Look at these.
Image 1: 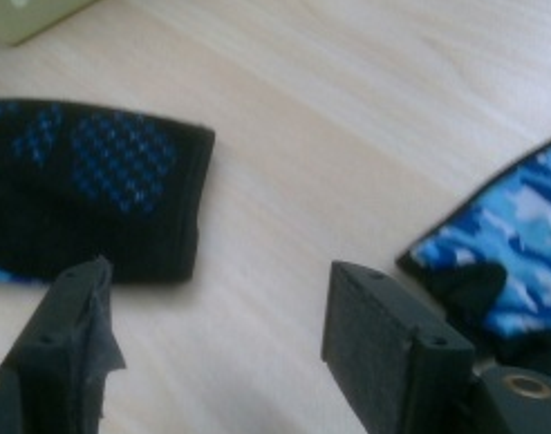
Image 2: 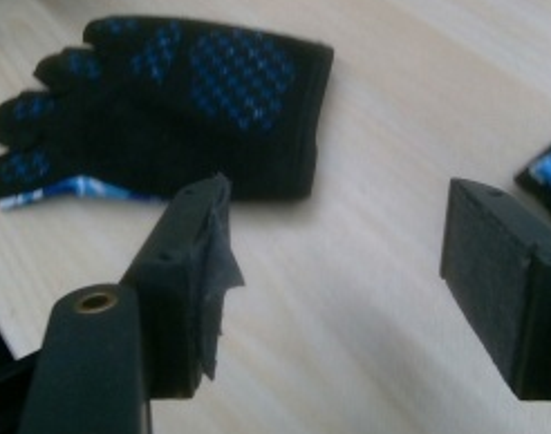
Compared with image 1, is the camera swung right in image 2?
No
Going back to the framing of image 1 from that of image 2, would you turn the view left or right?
Right
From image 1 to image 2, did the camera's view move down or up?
Down
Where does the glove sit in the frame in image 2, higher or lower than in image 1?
Higher
